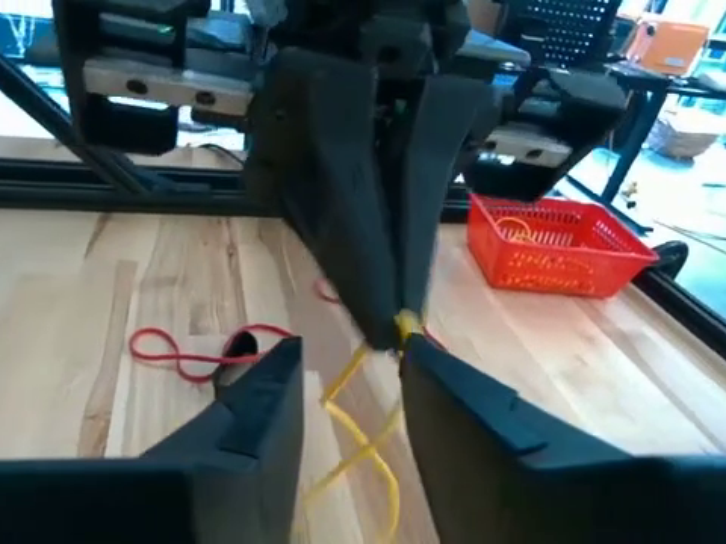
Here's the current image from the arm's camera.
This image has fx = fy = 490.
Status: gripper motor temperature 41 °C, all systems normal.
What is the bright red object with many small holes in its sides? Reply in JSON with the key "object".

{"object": "plastic basket"}

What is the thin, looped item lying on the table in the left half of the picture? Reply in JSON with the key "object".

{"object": "red cord"}

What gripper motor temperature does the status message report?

The gripper motor temperature is 41 °C.

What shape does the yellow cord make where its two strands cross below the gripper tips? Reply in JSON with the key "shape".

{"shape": "X"}

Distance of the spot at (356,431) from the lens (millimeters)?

303

